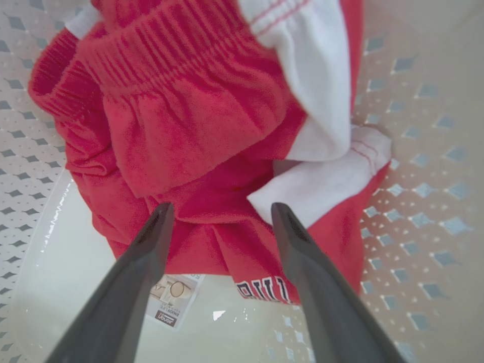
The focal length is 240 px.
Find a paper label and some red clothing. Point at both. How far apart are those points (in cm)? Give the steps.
Paper label: at (170, 300), depth ≈ 18.5 cm
Red clothing: at (188, 126), depth ≈ 8.1 cm
Difference in the image plane ≈ 10.9 cm
Depth difference = 18.5 − 8.1 = 10.4 cm
Straight-line distance = √(difference in the image plane² + depth difference²) = √(10.9² + 10.4²) = 15.1 cm
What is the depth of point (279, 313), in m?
0.173
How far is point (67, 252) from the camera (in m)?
0.191
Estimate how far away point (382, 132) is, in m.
0.116
